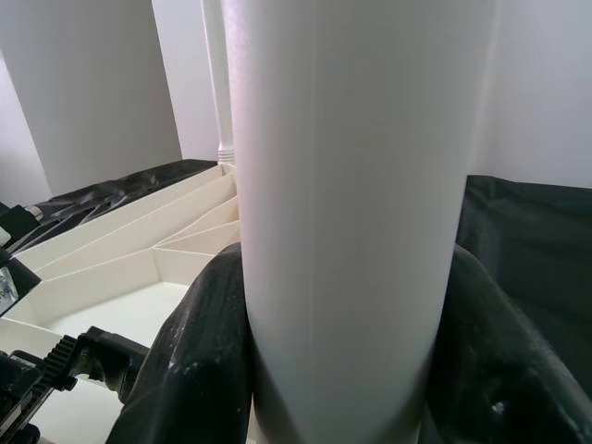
In this image, the depth of the surface at column 489, row 294 is roughly 2.4 inches.
Straight-line distance, the surface at column 39, row 88 to the surface at column 229, row 317: 42.7 inches.
The camera is separated from the surface at column 265, row 342 by 2.4 inches.
In the real scene, the surface at column 489, row 294 and the surface at column 265, row 342 are separated by 1.5 inches, point to point.
Looking at the surface at column 327, row 414 and the surface at column 39, row 88, the one further back is the surface at column 39, row 88.
The real-world distance between the surface at column 234, row 297 and the surface at column 67, row 374 is approximately 5.0 inches.
From the look of it, the surface at column 234, row 297 is 2.5 inches from the camera.
